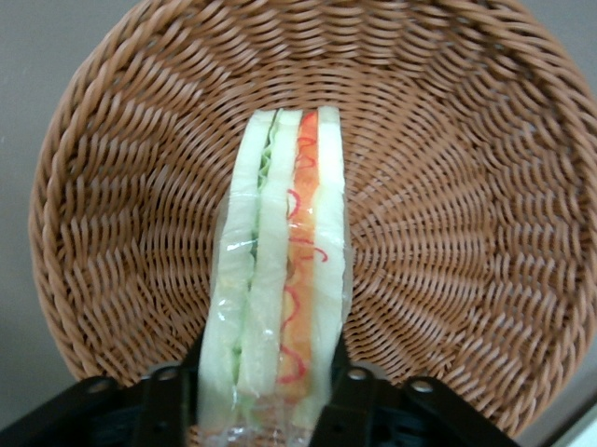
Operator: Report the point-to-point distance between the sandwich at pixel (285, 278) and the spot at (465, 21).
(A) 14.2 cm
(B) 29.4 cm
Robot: A
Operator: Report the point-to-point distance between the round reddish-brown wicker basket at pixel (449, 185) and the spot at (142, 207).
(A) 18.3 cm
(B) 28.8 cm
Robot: A
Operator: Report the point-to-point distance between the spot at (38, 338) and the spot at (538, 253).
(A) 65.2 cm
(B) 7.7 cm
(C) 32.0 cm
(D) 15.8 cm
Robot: C
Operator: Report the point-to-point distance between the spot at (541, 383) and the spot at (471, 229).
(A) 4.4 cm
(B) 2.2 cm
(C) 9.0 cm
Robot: C
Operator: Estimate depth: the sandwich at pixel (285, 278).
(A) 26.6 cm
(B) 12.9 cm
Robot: B
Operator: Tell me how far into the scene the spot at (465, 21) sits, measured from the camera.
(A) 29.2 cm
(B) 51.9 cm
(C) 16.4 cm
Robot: C
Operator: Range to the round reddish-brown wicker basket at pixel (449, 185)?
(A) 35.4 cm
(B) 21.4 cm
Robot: B
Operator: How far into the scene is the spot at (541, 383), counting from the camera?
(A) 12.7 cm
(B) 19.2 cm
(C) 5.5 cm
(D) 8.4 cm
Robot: B
